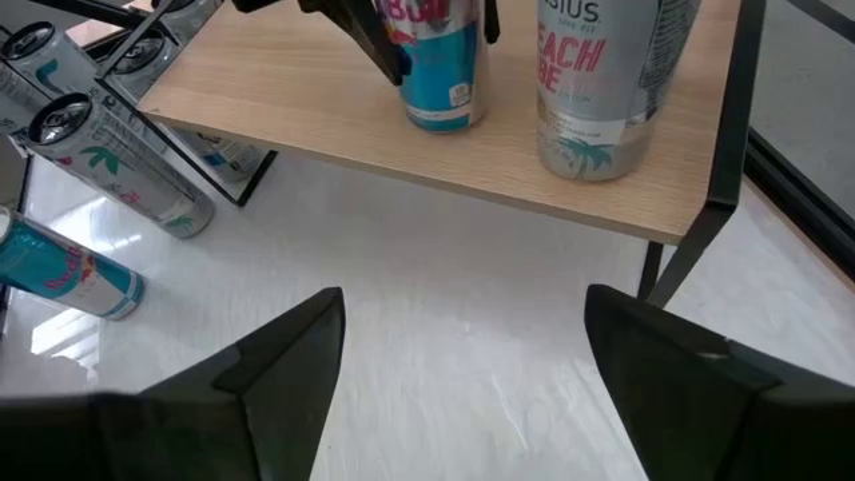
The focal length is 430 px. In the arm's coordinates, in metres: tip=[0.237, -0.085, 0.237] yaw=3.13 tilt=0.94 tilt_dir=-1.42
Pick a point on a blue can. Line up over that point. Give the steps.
Blue can: pixel (438, 60)
Where the gripper would land: (511, 440)
Gap right in the image ≈ -0.012 m
Gap up in the image ≈ 0.152 m
Image right, in the arm's axes = (cos(yaw), sin(yaw)) = (cos(3.13), sin(3.13)) = (-1.000, 0.012)
Image up, in the arm's axes = (-sin(yaw), cos(yaw)) = (-0.012, -1.000)
Move = gap right * image right + gap up * image up = -0.012 * (-1.000, 0.012) + 0.152 * (-0.012, -1.000) = (0.010, -0.152) m
Target = tip + move = (0.237, -0.085) + (0.010, -0.152) = (0.247, -0.237) m
Distance to move = sqrt(0.010^2 + (-0.152)^2) = 0.152 m
Lined up to begin with (within 0.02 m)? 0.152 >= 0.02, so no
